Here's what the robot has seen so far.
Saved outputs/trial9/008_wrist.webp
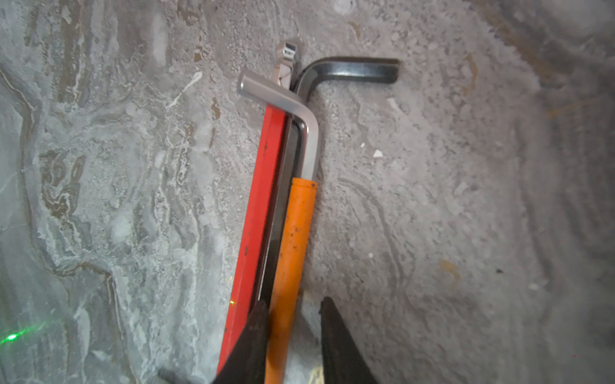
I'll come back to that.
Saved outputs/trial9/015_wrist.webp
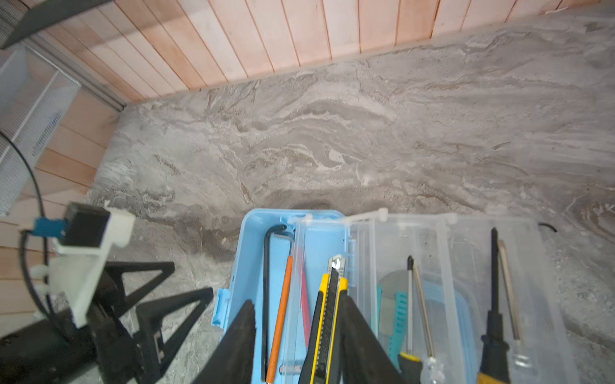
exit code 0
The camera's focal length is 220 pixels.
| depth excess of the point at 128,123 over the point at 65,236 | 19in |
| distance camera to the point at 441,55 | 15in |
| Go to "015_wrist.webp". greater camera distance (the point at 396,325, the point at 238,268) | the point at 238,268 |
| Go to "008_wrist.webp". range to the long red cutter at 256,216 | 4in |
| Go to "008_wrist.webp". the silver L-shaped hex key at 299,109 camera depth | 4in |
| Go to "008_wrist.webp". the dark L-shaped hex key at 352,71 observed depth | 4in |
